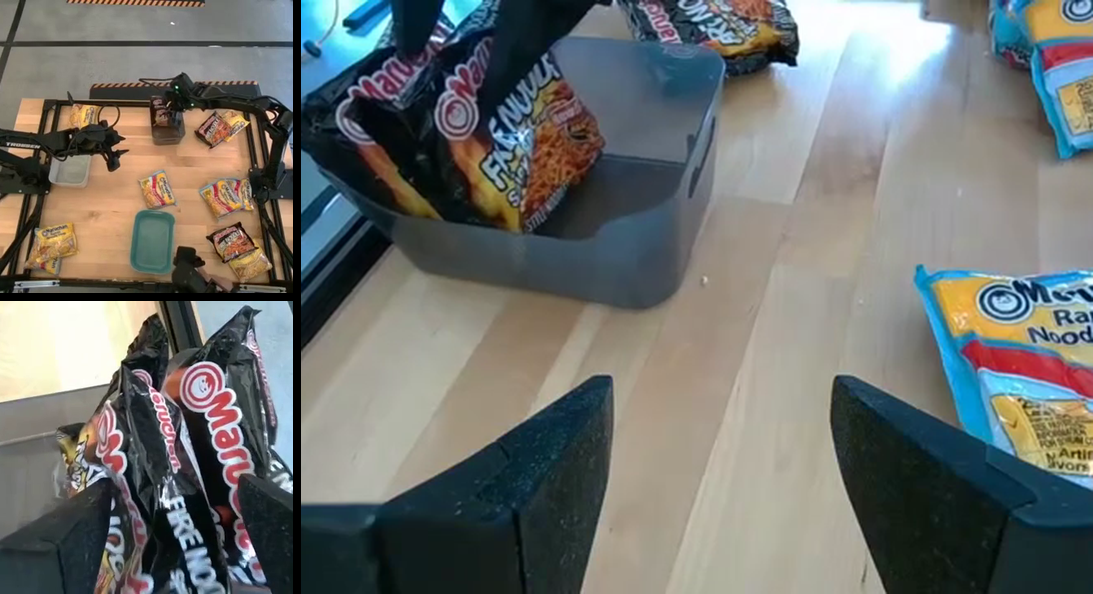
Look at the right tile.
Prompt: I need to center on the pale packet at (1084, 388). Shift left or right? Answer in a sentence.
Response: To center on the pale packet at (1084, 388), the arm must translate right.

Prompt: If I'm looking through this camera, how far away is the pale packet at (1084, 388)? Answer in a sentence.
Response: The pale packet at (1084, 388) has a depth from the camera of 226 millimeters.

